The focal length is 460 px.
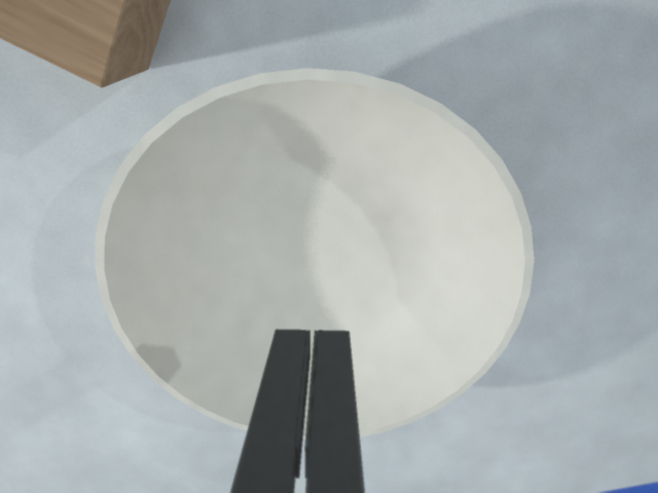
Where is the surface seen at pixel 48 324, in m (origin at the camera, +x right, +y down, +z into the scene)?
(-0.129, 0.036, 0.210)

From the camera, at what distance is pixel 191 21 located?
15.1 cm

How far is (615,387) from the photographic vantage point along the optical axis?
23.1 centimetres

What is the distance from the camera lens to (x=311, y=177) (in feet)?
0.566

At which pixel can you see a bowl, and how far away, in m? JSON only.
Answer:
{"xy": [315, 242], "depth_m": 0.186}

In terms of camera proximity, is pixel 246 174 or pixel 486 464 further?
pixel 486 464

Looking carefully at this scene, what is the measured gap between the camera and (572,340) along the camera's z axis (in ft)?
0.709

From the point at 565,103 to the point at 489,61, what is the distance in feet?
0.108

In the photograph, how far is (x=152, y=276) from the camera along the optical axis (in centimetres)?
17.5

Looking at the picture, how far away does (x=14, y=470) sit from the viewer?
259 millimetres

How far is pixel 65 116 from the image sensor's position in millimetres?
165

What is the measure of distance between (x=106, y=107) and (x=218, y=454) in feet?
0.621

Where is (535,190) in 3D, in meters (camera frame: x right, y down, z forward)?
(0.081, -0.022, 0.180)

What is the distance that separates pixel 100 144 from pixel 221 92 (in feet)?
0.227

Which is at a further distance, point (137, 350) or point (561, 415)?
point (561, 415)

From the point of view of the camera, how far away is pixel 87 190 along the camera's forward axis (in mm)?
179

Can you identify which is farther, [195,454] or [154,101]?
[195,454]

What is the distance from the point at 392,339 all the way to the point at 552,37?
0.130 meters
